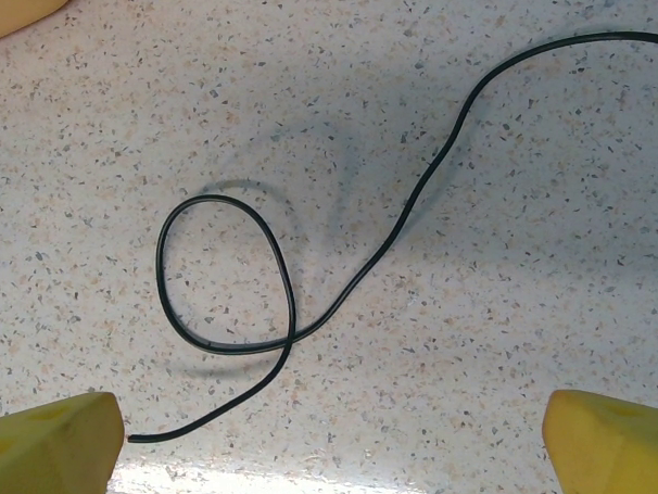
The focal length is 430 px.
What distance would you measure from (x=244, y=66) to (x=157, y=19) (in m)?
0.055

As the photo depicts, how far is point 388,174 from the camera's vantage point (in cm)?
20.4

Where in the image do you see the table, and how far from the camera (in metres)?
(519, 317), 0.193 metres

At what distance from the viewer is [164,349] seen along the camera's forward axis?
207 millimetres

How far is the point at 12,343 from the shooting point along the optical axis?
21.5cm

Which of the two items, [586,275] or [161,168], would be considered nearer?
[586,275]

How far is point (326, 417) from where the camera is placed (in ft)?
0.648

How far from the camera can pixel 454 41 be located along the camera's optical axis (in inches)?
8.12

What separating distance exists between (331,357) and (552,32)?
0.186m

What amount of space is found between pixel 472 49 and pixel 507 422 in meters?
0.175

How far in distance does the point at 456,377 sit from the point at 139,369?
0.502 ft

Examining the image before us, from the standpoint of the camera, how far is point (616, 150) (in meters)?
0.195

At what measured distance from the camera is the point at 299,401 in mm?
199

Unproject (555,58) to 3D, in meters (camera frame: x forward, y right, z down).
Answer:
(0.201, 0.107, -0.089)

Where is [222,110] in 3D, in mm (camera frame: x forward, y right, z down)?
(215, -54, -69)

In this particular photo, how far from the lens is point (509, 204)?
198 millimetres

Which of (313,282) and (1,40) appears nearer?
(313,282)

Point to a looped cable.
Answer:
[291, 337]
